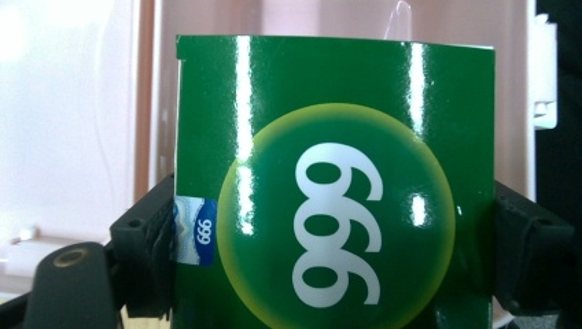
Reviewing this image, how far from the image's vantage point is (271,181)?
0.234ft

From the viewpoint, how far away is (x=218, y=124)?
72 millimetres

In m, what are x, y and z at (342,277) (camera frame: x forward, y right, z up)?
(0.071, 0.012, -0.027)

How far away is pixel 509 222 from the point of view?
0.069 meters

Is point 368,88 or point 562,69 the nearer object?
point 368,88

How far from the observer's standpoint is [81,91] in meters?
0.261

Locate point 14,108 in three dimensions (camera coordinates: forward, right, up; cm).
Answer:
(26.5, -24.8, 5.0)

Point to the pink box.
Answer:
(74, 124)

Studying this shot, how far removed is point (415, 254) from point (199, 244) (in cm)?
5.2

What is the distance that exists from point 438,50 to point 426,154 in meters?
0.025

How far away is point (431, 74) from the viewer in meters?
0.071

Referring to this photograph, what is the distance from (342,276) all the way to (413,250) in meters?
0.018

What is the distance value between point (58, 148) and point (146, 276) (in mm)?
260

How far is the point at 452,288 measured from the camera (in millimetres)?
72

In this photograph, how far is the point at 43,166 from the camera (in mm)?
259

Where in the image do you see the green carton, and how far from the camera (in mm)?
[336, 185], 71 mm

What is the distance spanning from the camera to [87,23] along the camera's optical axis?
10.47 inches
